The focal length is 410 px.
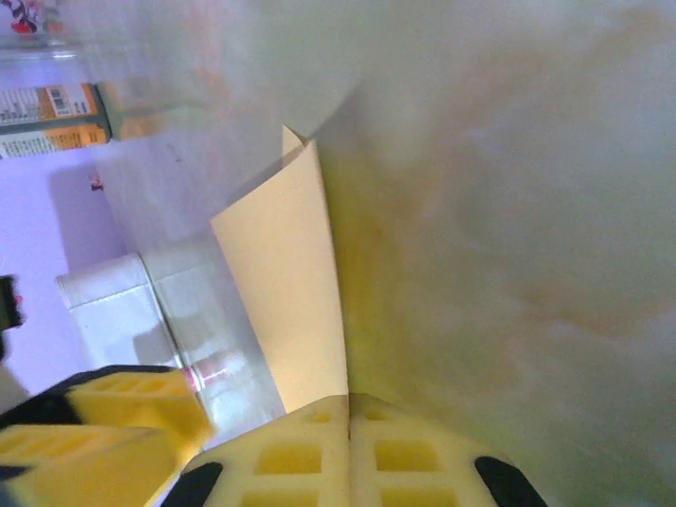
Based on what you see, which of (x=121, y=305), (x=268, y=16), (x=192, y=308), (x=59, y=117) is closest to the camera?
(x=268, y=16)

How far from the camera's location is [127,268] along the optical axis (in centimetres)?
48.2

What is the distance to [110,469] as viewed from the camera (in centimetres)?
11.7

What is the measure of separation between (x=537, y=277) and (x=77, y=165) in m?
0.811

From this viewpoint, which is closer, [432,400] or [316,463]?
[316,463]

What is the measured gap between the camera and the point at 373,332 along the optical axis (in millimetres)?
106

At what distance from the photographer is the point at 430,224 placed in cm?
7.7

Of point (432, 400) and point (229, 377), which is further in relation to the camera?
point (229, 377)

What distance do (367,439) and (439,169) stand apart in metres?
0.048

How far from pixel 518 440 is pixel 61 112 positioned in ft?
1.322

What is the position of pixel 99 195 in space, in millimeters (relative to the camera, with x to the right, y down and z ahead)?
(-418, -101, 707)

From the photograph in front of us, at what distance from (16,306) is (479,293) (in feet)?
0.641

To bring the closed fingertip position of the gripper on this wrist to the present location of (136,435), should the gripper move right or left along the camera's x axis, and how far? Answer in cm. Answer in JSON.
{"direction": "left", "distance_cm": 6.4}

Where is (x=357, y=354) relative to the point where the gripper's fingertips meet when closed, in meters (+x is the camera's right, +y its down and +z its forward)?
(0.003, -0.008, 0.024)

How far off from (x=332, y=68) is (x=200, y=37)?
7.6 centimetres

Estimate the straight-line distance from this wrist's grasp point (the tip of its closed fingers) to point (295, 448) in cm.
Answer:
2.3

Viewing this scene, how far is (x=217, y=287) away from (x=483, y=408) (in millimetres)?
176

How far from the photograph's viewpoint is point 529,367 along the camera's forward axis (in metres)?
0.068

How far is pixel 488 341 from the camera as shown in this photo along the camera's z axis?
0.074 meters

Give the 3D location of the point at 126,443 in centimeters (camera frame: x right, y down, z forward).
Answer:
(-6.4, 5.6, 12.1)

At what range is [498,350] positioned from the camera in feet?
0.239

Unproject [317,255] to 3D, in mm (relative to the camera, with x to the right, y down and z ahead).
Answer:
(-6, 0, 114)

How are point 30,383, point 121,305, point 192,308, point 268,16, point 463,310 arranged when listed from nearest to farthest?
point 463,310, point 268,16, point 192,308, point 121,305, point 30,383

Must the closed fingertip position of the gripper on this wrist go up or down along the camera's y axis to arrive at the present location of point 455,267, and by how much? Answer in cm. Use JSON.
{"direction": "up", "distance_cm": 3.4}

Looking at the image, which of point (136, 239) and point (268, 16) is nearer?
point (268, 16)

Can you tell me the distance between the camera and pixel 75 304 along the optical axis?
17.38 inches

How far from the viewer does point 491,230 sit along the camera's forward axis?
0.066 metres
